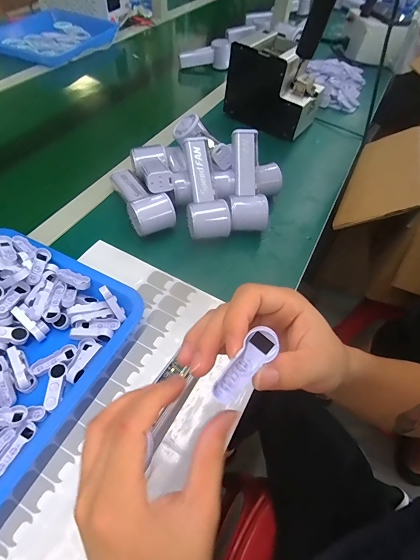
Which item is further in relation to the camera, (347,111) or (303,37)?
(347,111)

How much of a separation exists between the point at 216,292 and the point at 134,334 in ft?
0.542

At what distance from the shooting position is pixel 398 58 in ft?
3.260

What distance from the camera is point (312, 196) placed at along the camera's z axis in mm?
602

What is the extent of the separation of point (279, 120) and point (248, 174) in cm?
27.7

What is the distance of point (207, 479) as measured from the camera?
18.3 centimetres

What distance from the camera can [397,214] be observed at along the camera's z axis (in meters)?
0.636

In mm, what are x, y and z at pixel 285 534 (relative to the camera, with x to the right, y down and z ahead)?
(109, 368, 466)

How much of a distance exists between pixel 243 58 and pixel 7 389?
0.692 metres

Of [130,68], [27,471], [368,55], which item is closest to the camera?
[27,471]

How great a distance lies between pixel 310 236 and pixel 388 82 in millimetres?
739

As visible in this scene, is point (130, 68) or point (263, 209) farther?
point (130, 68)

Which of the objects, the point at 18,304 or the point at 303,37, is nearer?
the point at 18,304

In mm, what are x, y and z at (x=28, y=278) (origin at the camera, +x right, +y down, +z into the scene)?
(-222, -2, 394)

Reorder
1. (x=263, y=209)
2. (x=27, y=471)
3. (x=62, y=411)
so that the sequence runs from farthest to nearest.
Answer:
(x=263, y=209) > (x=62, y=411) > (x=27, y=471)

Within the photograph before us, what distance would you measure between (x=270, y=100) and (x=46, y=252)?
541mm

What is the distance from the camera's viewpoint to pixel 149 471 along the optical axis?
313mm

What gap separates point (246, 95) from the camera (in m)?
0.694

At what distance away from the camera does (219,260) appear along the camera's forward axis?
508 mm

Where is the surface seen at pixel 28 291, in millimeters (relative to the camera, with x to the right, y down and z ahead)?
(-223, 14, 396)

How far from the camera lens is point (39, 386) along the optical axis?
1.161 feet

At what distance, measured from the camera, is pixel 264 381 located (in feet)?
0.589

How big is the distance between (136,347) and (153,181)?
0.779 ft
